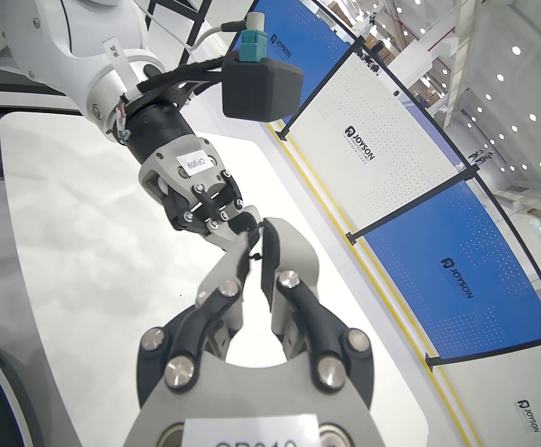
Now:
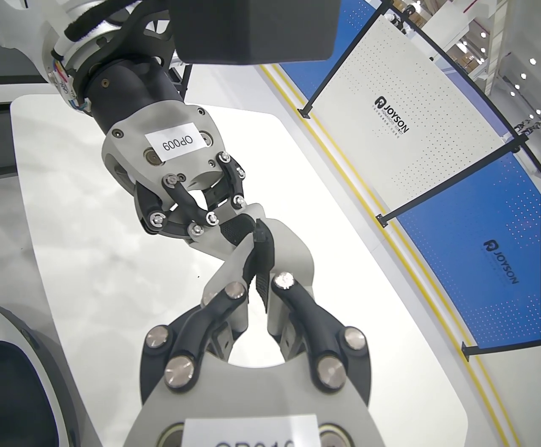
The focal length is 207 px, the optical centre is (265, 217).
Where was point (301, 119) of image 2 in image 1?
[279, 141]
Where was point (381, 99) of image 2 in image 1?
[350, 128]
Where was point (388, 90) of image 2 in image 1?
[357, 121]
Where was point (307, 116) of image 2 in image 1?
[284, 138]
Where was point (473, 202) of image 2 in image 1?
[430, 223]
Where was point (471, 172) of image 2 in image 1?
[428, 197]
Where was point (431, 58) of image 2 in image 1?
[395, 93]
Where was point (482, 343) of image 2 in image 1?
[444, 353]
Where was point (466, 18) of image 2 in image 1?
[430, 56]
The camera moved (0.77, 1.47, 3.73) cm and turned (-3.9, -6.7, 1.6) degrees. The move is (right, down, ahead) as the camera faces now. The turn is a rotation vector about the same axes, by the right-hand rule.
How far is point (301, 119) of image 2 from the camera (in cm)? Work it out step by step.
In image 1: (279, 141)
Lens distortion: small
Without the rotation = (279, 141) rotated by (3.9, 6.7, -1.6) degrees = (302, 123)
Disparity in y = 123 - 119 = 4 px, too small to triangulate
Depth by eye ≈ 179.5 cm
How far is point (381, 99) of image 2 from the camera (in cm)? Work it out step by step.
In image 1: (350, 128)
Lens distortion: too large to triangulate
Depth by eye ≈ 141.8 cm
